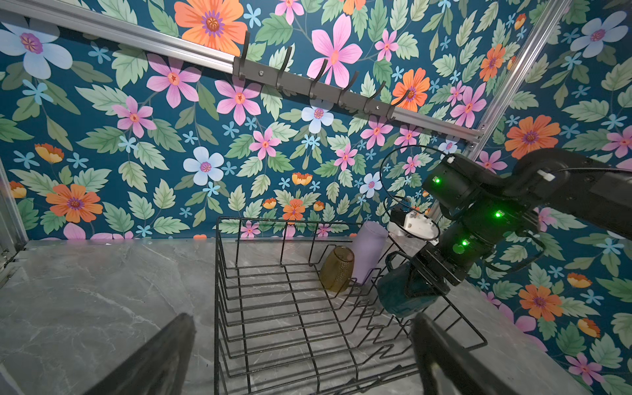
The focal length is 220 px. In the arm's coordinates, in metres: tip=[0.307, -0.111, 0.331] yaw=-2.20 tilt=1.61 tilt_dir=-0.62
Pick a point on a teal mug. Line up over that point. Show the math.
Teal mug: pixel (400, 297)
Where the gripper would land: below the image
Offset right in the image: about 0.244 m
Offset up in the image: about 0.239 m
Image right, in the arm's axes = (cos(yaw), sin(yaw)) = (cos(-2.20), sin(-2.20)) = (-0.589, -0.808)
Image up, in the arm's axes = (-sin(yaw), cos(yaw)) = (0.808, -0.589)
Move = offset right * image right + offset up * image up = 0.244 * (-0.589, -0.808) + 0.239 * (0.808, -0.589) = (0.049, -0.338) m
Target = tip + move = (0.307, -0.111) + (0.049, -0.338) = (0.356, -0.449) m
Distance to move = sqrt(0.049^2 + (-0.338)^2) = 0.342 m
Lined up already (within 0.02 m)? 0.342 >= 0.02, so no
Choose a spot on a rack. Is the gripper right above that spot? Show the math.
Rack: pixel (273, 290)
Where the gripper would land: below the image
Offset right in the image: about 0.015 m
Offset up in the image: about 0.310 m
Image right, in the arm's axes = (cos(yaw), sin(yaw)) = (cos(-2.20), sin(-2.20)) = (-0.589, -0.808)
Image up, in the arm's axes = (-sin(yaw), cos(yaw)) = (0.808, -0.589)
Move = offset right * image right + offset up * image up = 0.015 * (-0.589, -0.808) + 0.310 * (0.808, -0.589) = (0.242, -0.195) m
Target = tip + move = (0.307, -0.111) + (0.242, -0.195) = (0.549, -0.306) m
Distance to move = sqrt(0.242^2 + (-0.195)^2) = 0.311 m
Lined up (within 0.02 m)? 0.311 >= 0.02, so no
